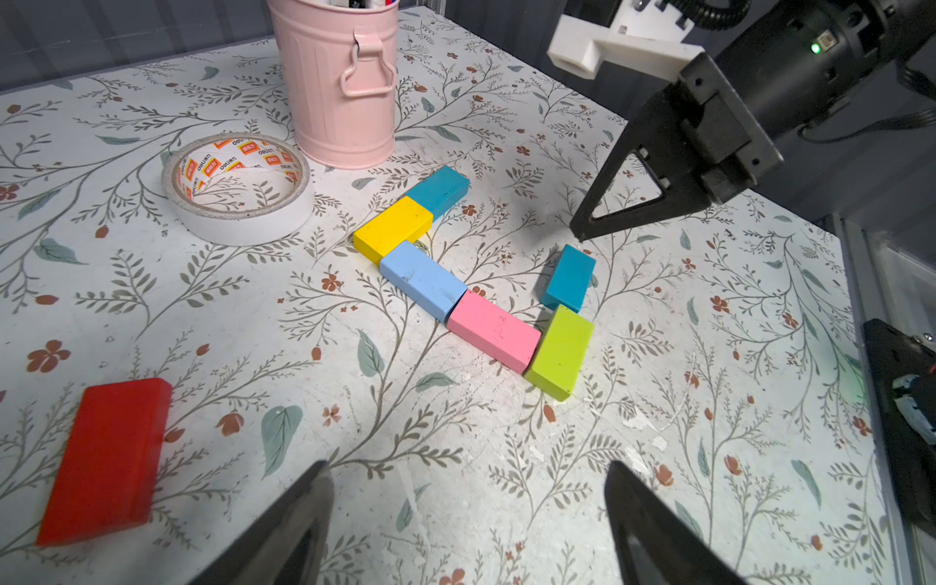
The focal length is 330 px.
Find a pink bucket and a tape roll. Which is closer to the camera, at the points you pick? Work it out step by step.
Pink bucket: at (336, 43), depth ~ 22.5 cm
Tape roll: at (235, 179), depth ~ 26.5 cm
Compare the depths: 22.5 < 26.5
Closer: pink bucket
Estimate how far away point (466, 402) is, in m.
0.208
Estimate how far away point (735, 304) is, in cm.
31.6
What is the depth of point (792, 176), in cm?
47.4
